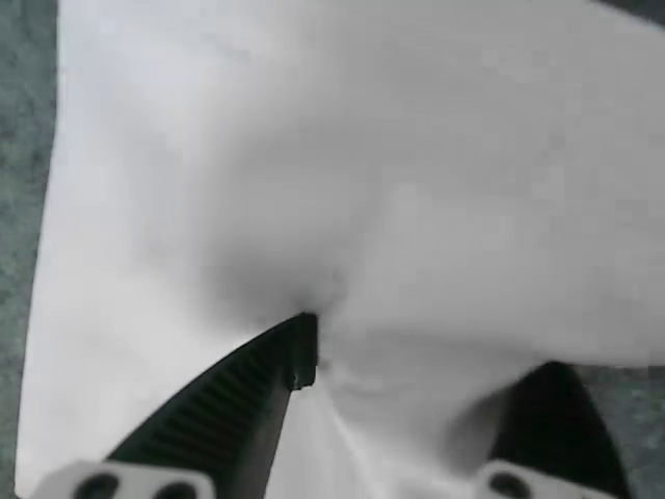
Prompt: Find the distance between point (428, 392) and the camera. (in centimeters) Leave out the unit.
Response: 12.0

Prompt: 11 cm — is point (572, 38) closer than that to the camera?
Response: Yes.

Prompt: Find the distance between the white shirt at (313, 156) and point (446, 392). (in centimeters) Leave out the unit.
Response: 6.7

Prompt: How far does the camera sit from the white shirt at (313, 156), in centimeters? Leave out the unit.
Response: 10.7

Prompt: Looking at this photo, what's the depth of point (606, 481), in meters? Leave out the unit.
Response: 0.076

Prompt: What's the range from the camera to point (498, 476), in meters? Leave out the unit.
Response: 0.074

